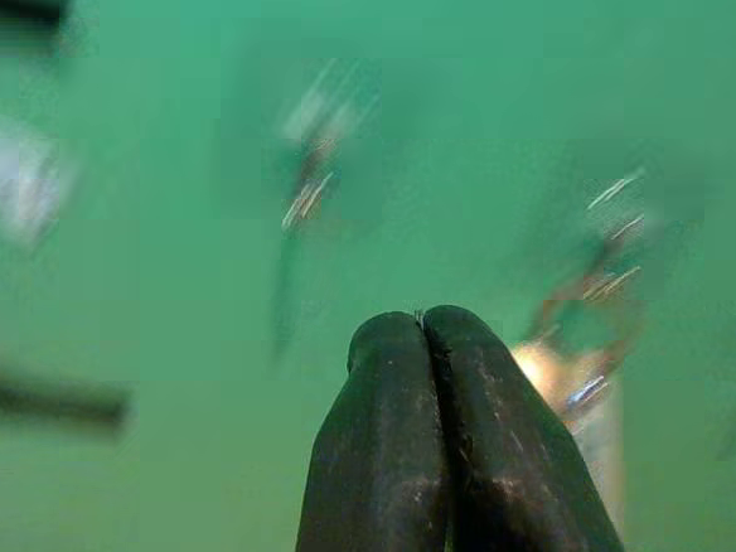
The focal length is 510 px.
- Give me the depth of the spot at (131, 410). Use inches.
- 7.0 inches.
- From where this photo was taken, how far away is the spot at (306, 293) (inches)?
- 6.3 inches.
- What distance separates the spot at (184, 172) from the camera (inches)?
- 5.8 inches.
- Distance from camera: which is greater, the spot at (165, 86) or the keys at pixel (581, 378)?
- The keys at pixel (581, 378).
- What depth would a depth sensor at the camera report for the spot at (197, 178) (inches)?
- 5.8 inches.
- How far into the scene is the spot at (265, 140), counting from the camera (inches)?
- 5.6 inches.
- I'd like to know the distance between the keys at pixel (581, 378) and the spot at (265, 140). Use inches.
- 4.9 inches.
